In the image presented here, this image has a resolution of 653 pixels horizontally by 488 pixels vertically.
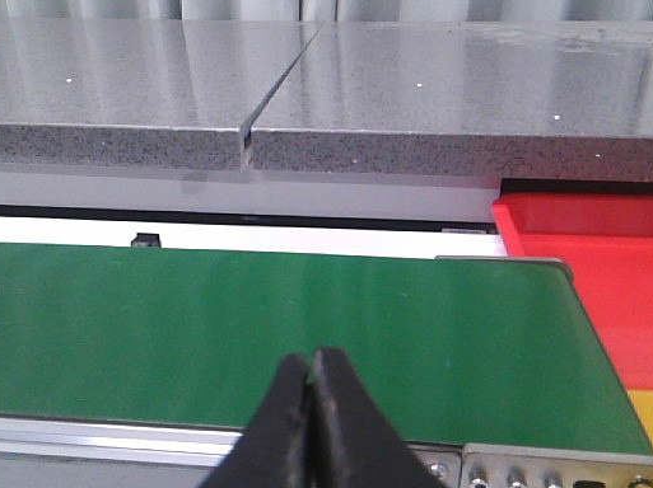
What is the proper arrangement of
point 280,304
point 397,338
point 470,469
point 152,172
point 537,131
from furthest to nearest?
point 152,172 → point 537,131 → point 280,304 → point 397,338 → point 470,469

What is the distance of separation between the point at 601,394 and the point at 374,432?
0.228 m

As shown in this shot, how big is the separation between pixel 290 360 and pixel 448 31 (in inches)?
37.30

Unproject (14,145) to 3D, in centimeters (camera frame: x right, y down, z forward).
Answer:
(-27.8, -8.8, 55.3)

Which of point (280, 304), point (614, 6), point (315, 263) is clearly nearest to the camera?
point (280, 304)

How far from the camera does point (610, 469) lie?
0.246 metres

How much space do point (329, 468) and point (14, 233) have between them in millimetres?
567

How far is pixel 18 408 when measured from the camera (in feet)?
0.885

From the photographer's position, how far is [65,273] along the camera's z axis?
0.366m

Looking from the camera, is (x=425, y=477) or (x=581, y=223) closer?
(x=425, y=477)

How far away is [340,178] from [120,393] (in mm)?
320

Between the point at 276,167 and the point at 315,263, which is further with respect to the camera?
the point at 276,167

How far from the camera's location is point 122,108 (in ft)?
1.923

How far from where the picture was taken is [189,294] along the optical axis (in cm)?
34.8

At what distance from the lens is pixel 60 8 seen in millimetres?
1233

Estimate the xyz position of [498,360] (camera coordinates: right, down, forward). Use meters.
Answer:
(0.080, 0.054, 0.299)

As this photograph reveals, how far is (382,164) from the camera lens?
53.1 cm

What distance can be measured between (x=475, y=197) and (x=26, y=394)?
396mm

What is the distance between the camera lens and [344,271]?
368mm

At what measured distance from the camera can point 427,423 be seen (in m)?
0.262

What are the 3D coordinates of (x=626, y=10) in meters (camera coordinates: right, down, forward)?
(0.513, -0.399, 1.089)

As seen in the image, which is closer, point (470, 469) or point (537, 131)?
point (470, 469)

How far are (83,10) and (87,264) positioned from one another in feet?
3.206
